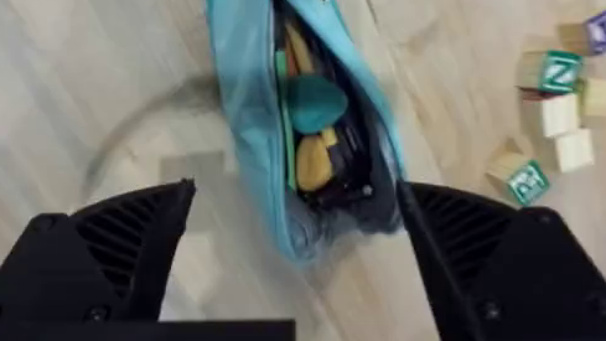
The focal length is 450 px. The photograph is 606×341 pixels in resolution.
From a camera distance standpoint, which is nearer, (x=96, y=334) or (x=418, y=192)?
(x=96, y=334)

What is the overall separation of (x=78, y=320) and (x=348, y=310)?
0.316 m

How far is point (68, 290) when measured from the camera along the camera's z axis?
0.115 m

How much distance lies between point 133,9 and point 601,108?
1.183 ft

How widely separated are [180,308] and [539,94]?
33.5 centimetres

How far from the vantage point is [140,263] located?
13.2 cm

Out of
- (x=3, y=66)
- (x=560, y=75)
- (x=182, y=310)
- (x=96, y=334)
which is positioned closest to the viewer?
(x=96, y=334)

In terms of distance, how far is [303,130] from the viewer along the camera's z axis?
318mm

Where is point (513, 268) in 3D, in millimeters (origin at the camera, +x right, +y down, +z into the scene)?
(56, 26, 123)

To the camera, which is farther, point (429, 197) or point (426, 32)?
point (426, 32)

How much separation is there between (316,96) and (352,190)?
3.22 inches

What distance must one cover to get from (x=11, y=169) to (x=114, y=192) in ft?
0.242

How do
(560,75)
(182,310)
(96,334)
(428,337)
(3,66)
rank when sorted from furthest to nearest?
(428,337) > (182,310) > (560,75) > (3,66) > (96,334)

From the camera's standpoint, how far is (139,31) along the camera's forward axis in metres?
0.317

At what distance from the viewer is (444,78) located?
0.363m

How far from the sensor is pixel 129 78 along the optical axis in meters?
0.324

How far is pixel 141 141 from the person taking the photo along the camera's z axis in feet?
1.103

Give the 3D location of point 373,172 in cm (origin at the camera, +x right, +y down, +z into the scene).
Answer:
(5.2, 0.2, 33.6)

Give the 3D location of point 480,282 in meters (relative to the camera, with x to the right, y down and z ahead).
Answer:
(0.046, 0.029, 0.121)

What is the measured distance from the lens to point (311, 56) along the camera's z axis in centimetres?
30.9

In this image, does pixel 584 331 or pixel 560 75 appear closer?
pixel 584 331

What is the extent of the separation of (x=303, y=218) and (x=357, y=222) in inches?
1.70

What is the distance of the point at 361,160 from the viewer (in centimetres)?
34.1
